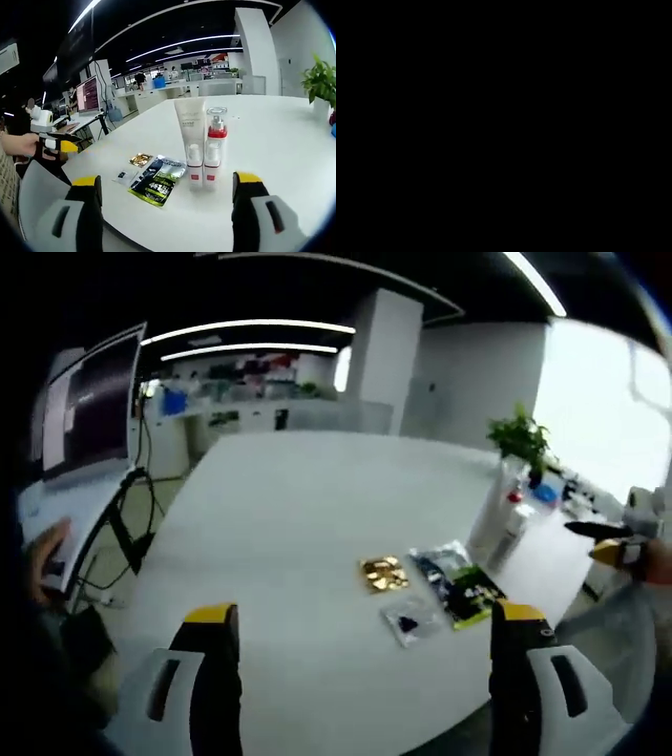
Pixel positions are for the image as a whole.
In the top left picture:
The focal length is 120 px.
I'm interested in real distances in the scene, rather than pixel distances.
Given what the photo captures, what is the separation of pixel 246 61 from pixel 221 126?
2853mm

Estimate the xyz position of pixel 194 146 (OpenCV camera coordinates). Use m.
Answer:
(0.045, 0.035, 0.198)

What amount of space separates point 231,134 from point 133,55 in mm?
5520

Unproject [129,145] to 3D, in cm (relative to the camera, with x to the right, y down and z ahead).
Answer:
(-16.6, 8.5, 50.0)

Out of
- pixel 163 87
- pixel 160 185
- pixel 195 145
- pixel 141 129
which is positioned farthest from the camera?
pixel 163 87

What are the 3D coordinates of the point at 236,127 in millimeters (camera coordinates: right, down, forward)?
(289, 7, 449)

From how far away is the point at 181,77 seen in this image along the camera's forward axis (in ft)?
16.559

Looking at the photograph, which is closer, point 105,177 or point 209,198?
point 209,198

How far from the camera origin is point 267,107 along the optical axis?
557 mm

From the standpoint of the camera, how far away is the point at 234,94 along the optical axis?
1044 mm

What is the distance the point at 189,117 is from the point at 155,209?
20.6 cm

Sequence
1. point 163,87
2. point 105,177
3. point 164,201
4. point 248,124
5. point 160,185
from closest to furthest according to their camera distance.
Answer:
point 164,201
point 160,185
point 105,177
point 248,124
point 163,87

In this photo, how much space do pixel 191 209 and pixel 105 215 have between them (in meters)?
0.198

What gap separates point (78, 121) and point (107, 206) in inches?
24.60

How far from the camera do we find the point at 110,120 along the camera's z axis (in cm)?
350.6

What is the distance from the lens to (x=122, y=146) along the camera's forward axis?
1.622 feet

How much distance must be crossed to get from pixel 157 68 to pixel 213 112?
570.7 cm

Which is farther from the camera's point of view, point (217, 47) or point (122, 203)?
point (217, 47)

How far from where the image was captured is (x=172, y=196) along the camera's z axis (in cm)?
23.5

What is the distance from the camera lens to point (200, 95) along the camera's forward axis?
1.286 metres

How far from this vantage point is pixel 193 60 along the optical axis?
4.873m

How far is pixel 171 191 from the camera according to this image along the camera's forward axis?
0.816 feet

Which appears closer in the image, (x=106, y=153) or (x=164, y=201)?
(x=164, y=201)
